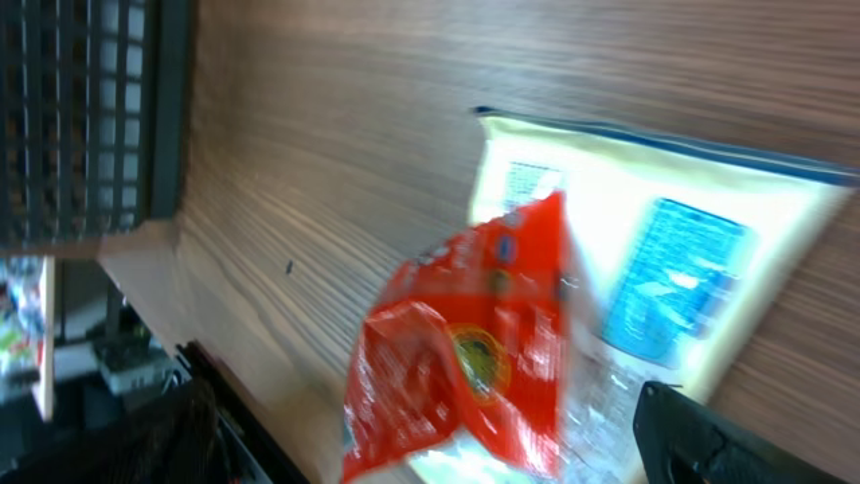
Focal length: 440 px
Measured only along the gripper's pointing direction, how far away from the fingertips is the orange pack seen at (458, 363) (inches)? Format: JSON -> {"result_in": 2.6}
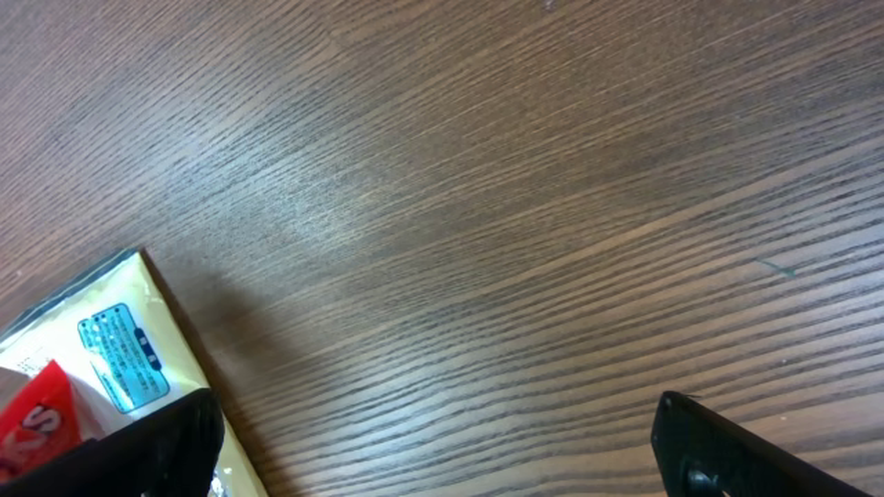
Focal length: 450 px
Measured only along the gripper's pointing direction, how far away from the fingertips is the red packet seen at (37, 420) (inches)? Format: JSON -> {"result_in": 4.3}
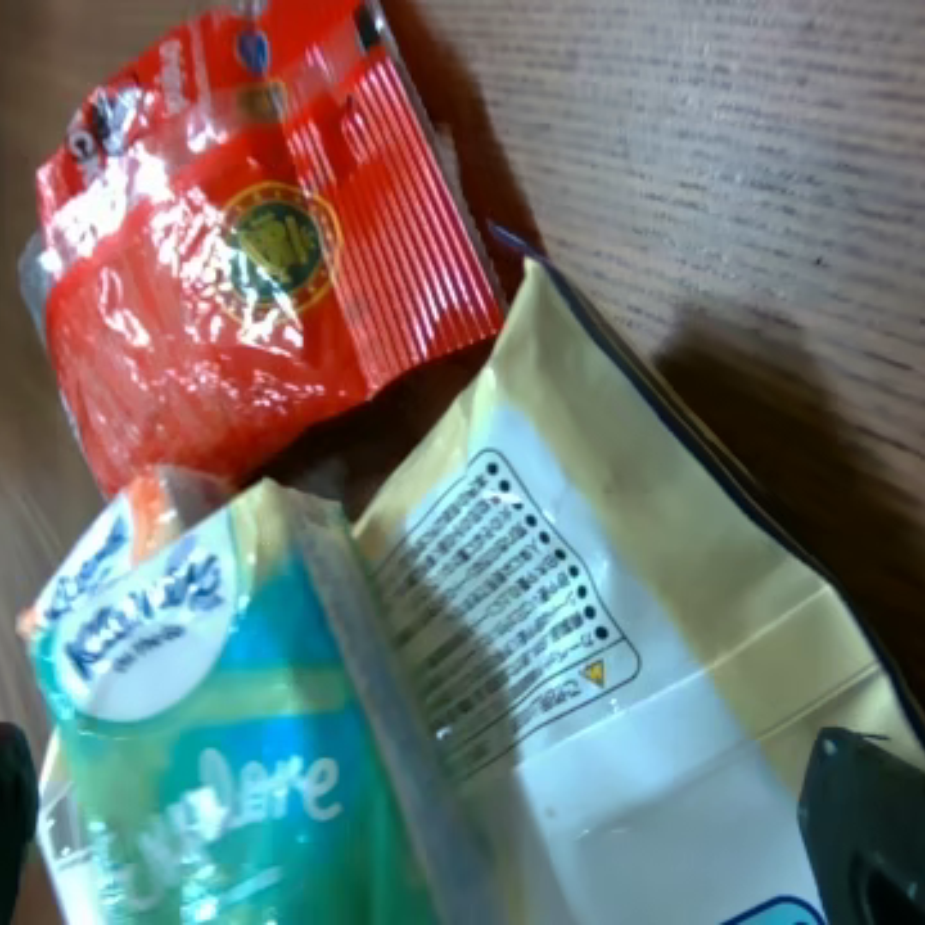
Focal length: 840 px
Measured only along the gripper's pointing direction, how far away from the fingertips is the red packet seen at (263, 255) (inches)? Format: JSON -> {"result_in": 3.3}
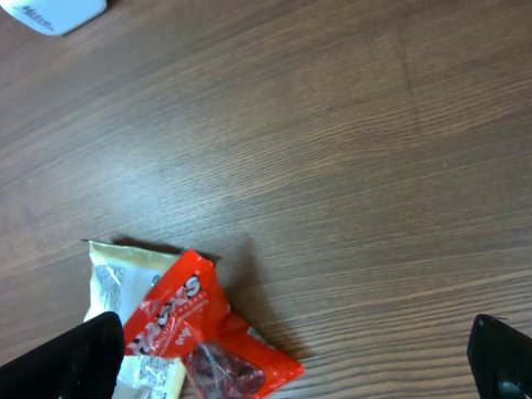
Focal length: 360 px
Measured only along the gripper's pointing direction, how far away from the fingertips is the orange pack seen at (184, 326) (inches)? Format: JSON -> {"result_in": 6.1}
